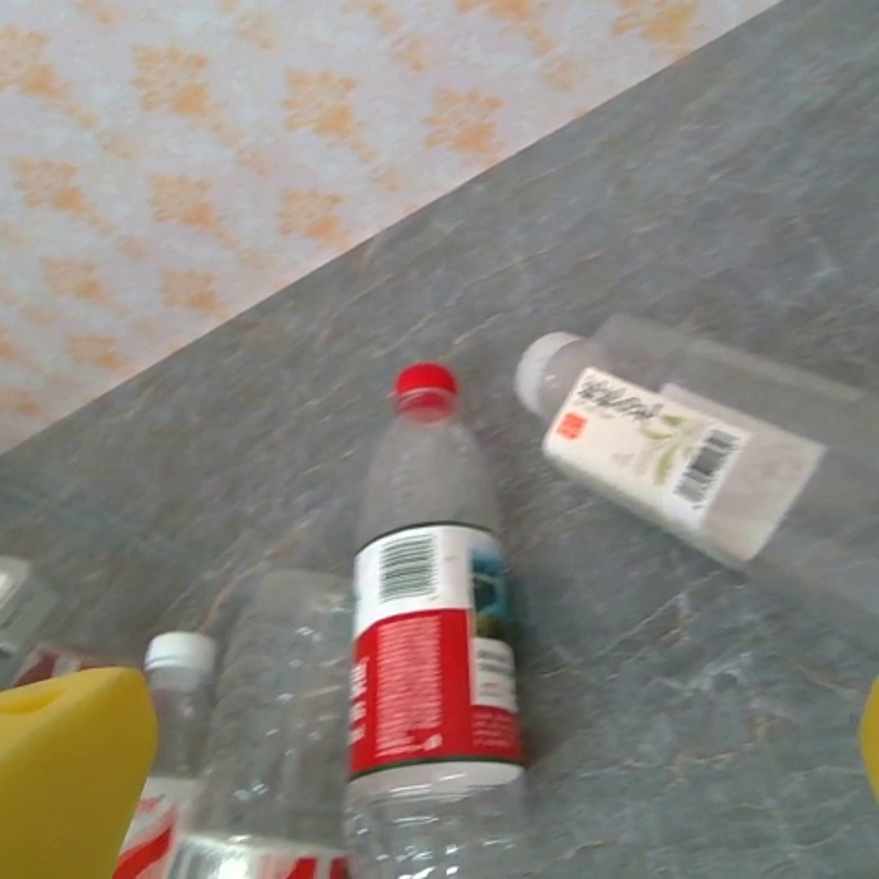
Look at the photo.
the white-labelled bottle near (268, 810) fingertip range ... 22 cm.
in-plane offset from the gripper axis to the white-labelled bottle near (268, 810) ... 9 cm to the left; 17 cm down.
